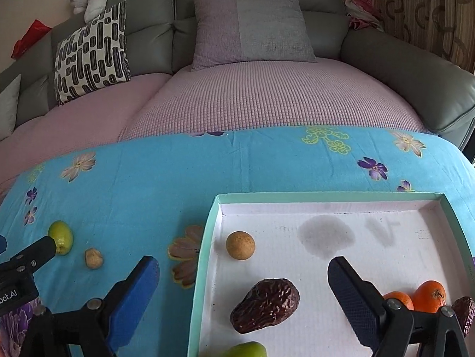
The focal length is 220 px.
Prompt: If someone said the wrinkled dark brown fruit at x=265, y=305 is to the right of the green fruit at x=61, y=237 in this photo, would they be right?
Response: Yes

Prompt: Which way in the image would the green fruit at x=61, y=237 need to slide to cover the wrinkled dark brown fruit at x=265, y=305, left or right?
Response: Right

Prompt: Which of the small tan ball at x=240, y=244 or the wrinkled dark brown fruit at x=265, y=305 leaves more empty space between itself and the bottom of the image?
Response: The small tan ball

